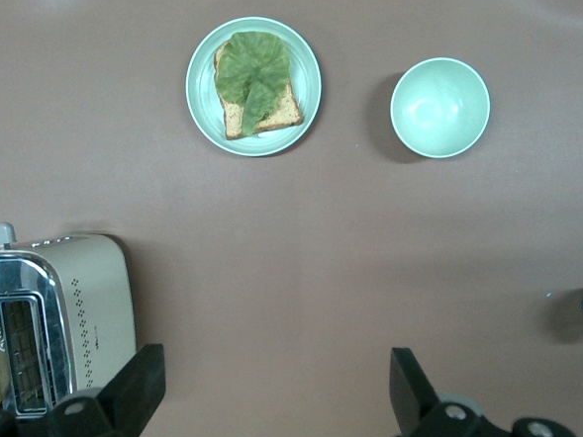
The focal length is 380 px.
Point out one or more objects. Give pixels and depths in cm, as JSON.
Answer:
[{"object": "toaster", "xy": [93, 313], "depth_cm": 50.6}]

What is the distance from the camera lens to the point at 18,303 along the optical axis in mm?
458

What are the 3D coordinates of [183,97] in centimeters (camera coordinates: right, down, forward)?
(-16.5, -18.6, 59.2)

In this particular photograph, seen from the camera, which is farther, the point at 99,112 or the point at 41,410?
the point at 99,112

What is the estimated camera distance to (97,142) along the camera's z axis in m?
0.607

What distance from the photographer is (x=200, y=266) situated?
61.5 cm

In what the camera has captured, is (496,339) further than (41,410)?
Yes

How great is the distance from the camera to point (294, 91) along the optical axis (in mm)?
573

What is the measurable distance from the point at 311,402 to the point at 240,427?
12.8 centimetres

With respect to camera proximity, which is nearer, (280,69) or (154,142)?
(280,69)

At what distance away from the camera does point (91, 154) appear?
60.9 cm

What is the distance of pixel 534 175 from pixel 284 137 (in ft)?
1.256

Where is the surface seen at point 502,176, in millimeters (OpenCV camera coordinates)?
(321, -64, 573)

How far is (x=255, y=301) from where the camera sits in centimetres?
61.5

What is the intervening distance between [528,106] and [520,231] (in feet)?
0.622

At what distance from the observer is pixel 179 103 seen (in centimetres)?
59.3

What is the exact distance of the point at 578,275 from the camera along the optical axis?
57.9cm

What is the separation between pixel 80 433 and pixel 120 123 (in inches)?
23.09
